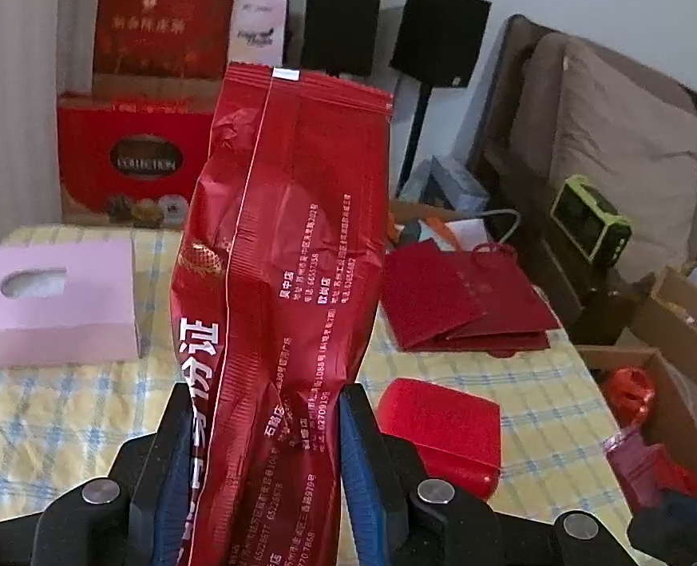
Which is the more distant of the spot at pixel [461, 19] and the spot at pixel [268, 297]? The spot at pixel [461, 19] is more distant.
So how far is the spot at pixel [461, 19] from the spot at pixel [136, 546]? roughly 1.081 m
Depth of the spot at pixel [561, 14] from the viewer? That's 1.112 m.
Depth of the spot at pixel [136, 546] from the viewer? That's 0.064 m.
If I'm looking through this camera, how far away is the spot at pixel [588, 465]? It's 0.356 m away.
